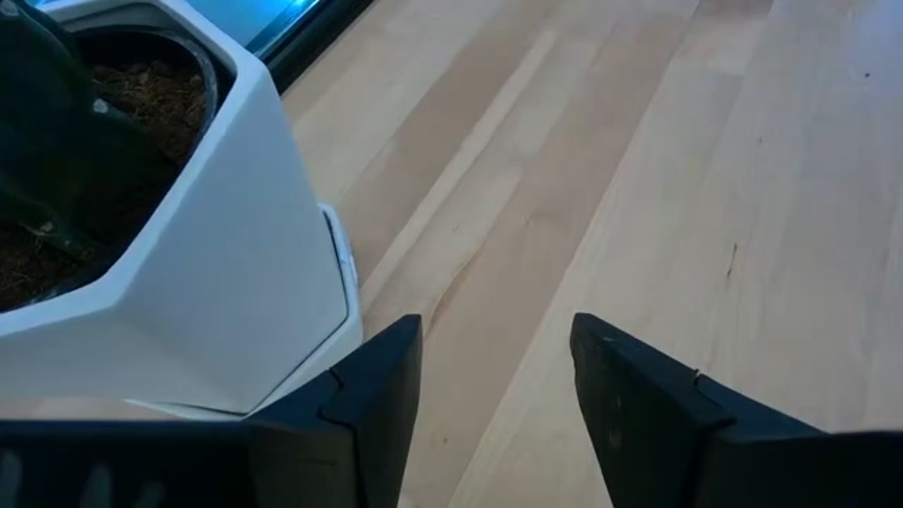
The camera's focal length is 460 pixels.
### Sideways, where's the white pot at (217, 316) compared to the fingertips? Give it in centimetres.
Left: 8.1cm

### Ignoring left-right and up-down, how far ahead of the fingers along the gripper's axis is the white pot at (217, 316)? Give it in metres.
Roughly 0.025m

